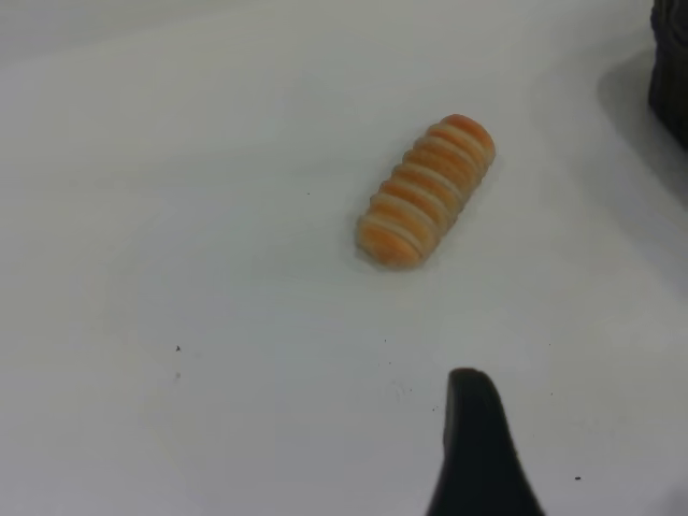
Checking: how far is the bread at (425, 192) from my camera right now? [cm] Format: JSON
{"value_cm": 50.6}

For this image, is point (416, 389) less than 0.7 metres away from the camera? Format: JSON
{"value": true}

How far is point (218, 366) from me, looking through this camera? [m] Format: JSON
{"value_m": 0.489}

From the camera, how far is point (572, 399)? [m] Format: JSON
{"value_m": 0.485}

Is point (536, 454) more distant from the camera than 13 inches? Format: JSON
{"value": true}

